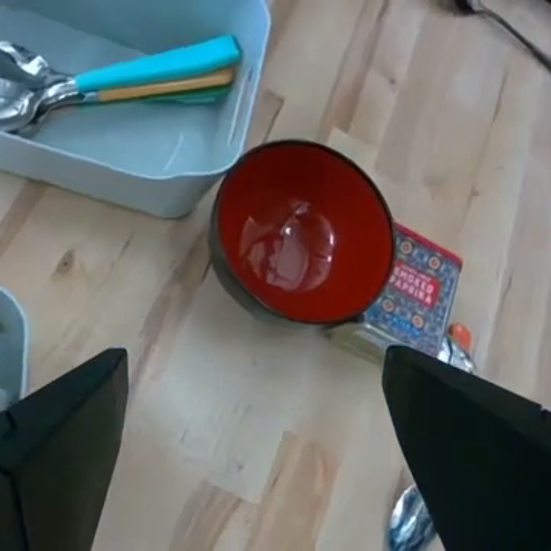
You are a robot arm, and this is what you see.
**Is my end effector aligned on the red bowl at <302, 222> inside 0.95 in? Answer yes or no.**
no

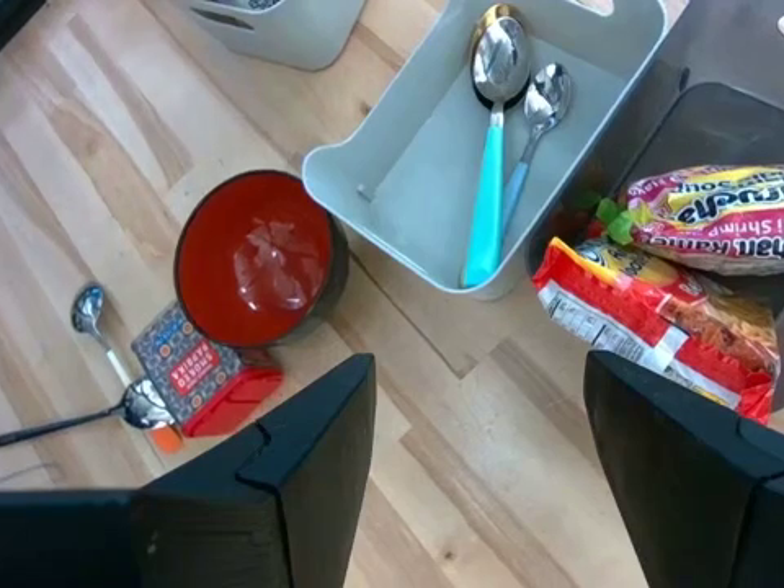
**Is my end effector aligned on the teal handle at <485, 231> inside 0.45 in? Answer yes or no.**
no

